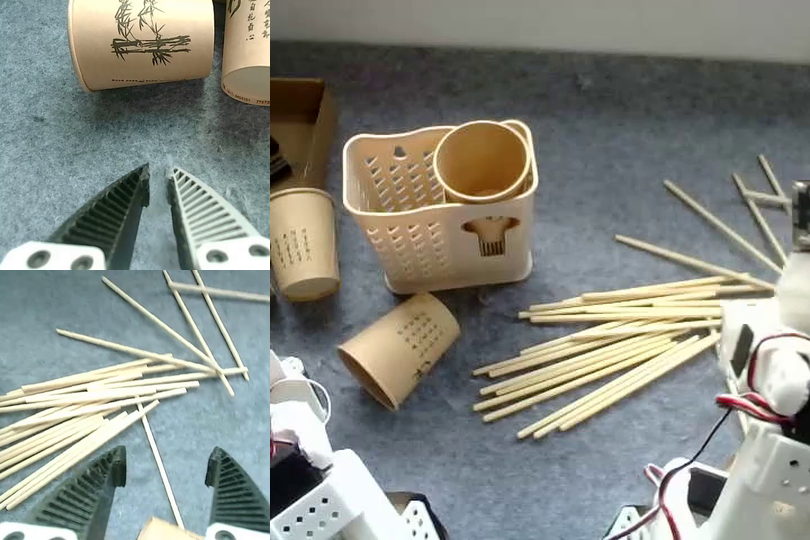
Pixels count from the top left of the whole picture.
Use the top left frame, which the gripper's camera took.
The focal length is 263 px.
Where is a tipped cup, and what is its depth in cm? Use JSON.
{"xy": [143, 40], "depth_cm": 16.1}
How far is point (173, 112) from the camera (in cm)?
19.8
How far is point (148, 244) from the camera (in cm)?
16.6
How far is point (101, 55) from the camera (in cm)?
16.2
